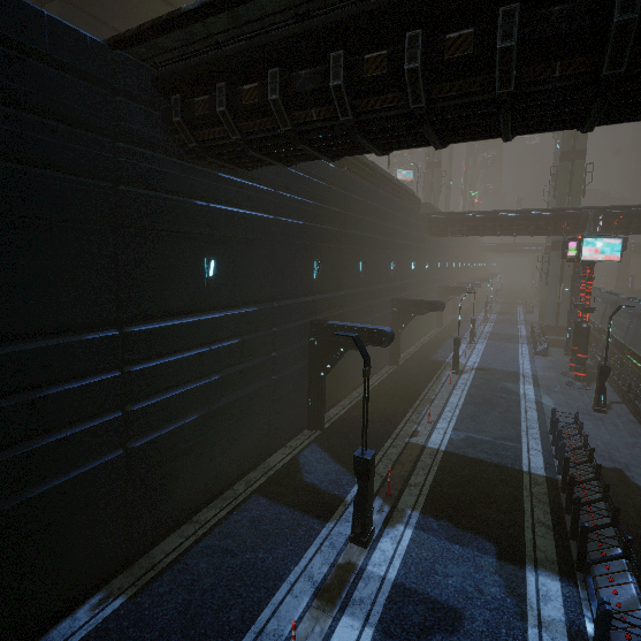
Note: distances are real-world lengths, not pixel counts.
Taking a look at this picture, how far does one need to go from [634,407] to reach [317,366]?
16772 millimetres

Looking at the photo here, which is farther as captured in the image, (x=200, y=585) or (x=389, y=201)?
(x=389, y=201)

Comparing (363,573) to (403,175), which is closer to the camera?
(363,573)

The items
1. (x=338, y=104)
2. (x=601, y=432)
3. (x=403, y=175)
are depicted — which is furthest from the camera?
(x=403, y=175)

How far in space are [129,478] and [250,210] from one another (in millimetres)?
8411

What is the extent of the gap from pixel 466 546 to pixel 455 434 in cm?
683

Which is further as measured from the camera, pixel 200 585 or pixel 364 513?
pixel 364 513

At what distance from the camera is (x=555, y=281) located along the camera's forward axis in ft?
128

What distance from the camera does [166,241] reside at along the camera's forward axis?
9.31 m

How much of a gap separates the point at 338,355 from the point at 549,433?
10208 millimetres

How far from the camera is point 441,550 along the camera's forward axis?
1014 cm

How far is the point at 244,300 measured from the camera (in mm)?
12321

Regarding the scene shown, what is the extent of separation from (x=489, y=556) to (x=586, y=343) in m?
18.5

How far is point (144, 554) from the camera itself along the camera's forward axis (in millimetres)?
9706

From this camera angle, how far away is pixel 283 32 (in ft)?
21.2

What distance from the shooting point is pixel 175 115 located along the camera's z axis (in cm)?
808

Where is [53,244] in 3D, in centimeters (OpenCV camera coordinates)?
(-519, -149, 703)

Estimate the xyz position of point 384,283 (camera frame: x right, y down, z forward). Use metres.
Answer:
(4.60, -2.69, 26.24)

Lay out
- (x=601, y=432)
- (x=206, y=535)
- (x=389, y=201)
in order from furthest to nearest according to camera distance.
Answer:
(x=389, y=201)
(x=601, y=432)
(x=206, y=535)

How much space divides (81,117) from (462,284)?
170ft

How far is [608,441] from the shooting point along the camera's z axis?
16523 mm

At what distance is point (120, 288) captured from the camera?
8.36m

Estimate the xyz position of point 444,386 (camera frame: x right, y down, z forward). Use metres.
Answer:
(7.66, 3.99, 23.05)
